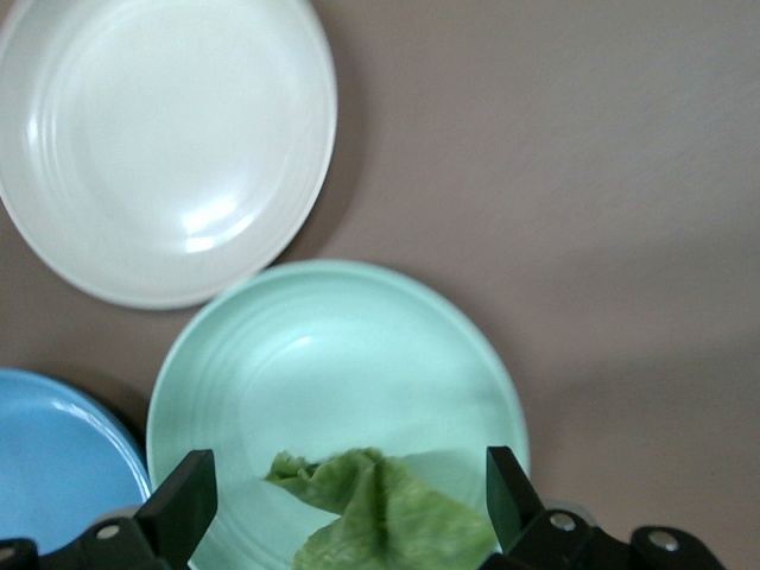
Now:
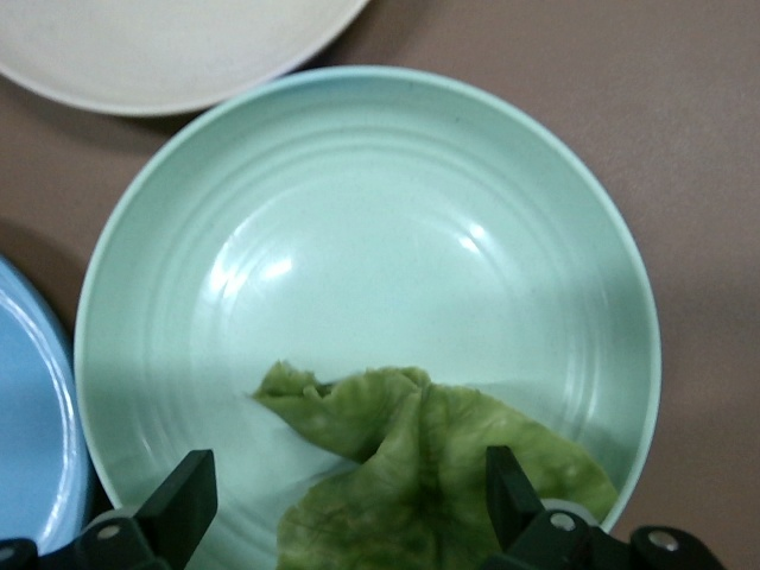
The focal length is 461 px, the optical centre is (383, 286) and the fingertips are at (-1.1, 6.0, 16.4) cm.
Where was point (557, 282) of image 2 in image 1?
[458, 382]
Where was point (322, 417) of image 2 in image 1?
[312, 489]
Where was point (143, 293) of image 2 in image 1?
[186, 413]
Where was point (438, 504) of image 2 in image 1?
[391, 541]
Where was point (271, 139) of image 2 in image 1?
[257, 307]
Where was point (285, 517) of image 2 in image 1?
[295, 557]
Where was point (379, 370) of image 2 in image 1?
[347, 452]
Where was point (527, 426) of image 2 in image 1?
[431, 494]
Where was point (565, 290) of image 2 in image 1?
[464, 387]
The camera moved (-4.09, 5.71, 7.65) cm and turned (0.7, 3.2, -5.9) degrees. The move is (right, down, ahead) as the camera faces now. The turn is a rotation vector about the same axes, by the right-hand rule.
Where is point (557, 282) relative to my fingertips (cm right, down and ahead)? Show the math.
Same point in image 1: (458, 382)
Lens distortion: small
Corrected for the turn = (458, 382) rotated by (-0.7, -3.2, 5.9) degrees = (422, 393)
Parallax in x = 422 − 557 = -135 px
Pixels from centre = 422 − 383 = 39 px
Depth = (focal length × move right − pixels from centre × move ahead) ÷ parallax = (461 × (-4.09) − 39 × 7.65) ÷ (-135) = (-1885.49 − 298.35) ÷ (-135) = -2183.84 ÷ (-135) = 16.2 cm
Right of the camera = (x − centre x) × depth ÷ focal length = (557 − 383) × 16.2 ÷ 461 = 6.1 cm
Down from the camera = (y − centre y) × depth ÷ focal length = (282 − 286) × 16.2 ÷ 461 = -0.1 cm
From the fingertips = (right, down, depth) − fingertips = (6.1, -0.1, 16.2) − (-1.1, 6.0, 16.4) = (7.2, -6.1, -0.2) cm
Between the fingers? no
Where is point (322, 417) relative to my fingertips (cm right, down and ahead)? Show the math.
Same point in image 1: (312, 489)
Lens distortion: small
Corrected for the turn = (312, 489) rotated by (-0.7, -3.2, 5.9) degrees = (264, 488)
Parallax in y = 488 − 417 = 71 px
Pixels from centre = 488 − 286 = 202 px
Depth = (focal length × move down − pixels from centre × move ahead) ÷ parallax = (461 × 5.71 − 202 × 7.65) ÷ 71 = (2632.31 − 1545.3) ÷ 71 = 1087.01 ÷ 71 = 15.3 cm
Right of the camera = (x − centre x) × depth ÷ focal length = (322 − 383) × 15.3 ÷ 461 = -2.0 cm
Down from the camera = (y − centre y) × depth ÷ focal length = (417 − 286) × 15.3 ÷ 461 = 4.3 cm
From the fingertips = (right, down, depth) − fingertips = (-2.0, 4.3, 15.3) − (-1.1, 6.0, 16.4) = (-0.9, -1.7, -1.1) cm
Between the fingers? maybe
